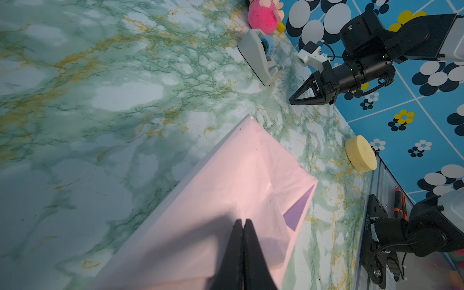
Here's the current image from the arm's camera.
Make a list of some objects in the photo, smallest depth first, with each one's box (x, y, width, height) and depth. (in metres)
1. pink folded cloth: [89, 115, 229, 175]; 0.077 m
2. pink plush toy: [248, 0, 36, 34]; 0.416 m
3. yellow round sponge: [345, 135, 32, 38]; 0.456 m

